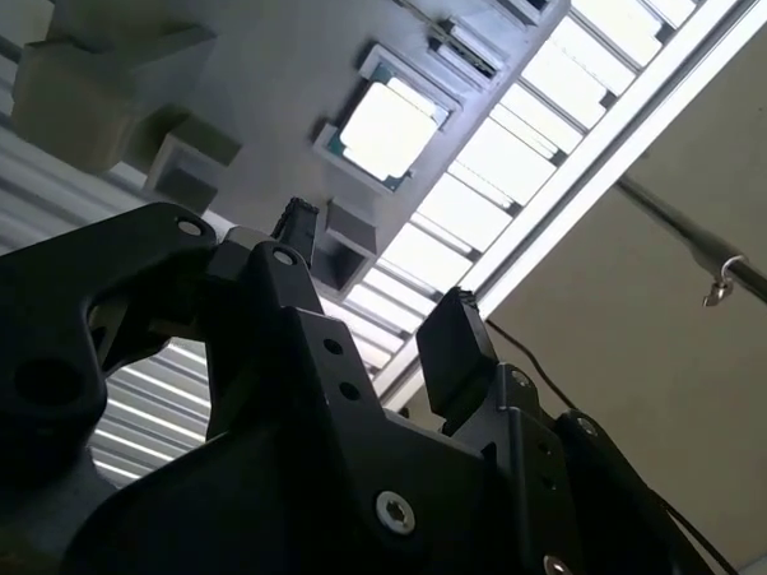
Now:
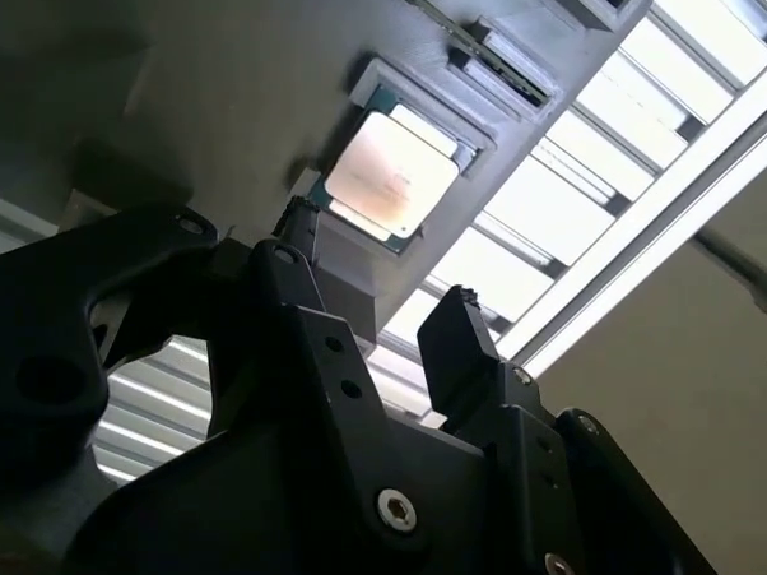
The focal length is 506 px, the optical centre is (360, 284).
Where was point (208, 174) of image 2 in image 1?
[254, 130]
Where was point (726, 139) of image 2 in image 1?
[634, 107]
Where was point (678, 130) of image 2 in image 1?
[600, 102]
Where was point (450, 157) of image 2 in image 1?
[430, 116]
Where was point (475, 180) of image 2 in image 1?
[449, 134]
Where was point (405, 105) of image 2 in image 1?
[398, 78]
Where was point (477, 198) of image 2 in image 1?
[451, 149]
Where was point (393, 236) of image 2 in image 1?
[389, 176]
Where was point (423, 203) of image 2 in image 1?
[411, 150]
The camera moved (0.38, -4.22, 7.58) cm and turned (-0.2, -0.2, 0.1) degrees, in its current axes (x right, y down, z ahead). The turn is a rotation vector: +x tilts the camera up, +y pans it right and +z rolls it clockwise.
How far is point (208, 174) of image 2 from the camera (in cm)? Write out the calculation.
In image 1: (254, 130)
Lens distortion: small
Without the rotation = (254, 130) rotated by (0.2, 0.2, -0.1) degrees = (255, 128)
Parallax in x = 255 - 208 = 47 px
Pixels from centre = 255 - 360 = -105 px
Depth = (focal length * move right - pixels from centre * move ahead) / parallax = (506 * 0.38 - (-105) * 7.58) / 47 = (192.28 - (-795.9)) / 47 = 988.18 / 47 = 21.0 cm
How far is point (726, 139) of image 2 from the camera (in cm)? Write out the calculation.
In image 1: (634, 107)
Lens distortion: small
Without the rotation = (634, 107) rotated by (0.2, 0.2, -0.1) degrees = (636, 104)
Parallax in x = 636 - 726 = -90 px
Pixels from centre = 636 - 360 = 276 px
Depth = (focal length * move right - pixels from centre * move ahead) / parallax = (506 * 0.38 - 276 * 7.58) / (-90) = (192.28 - 2092.08) / (-90) = -1899.8 / (-90) = 21.1 cm
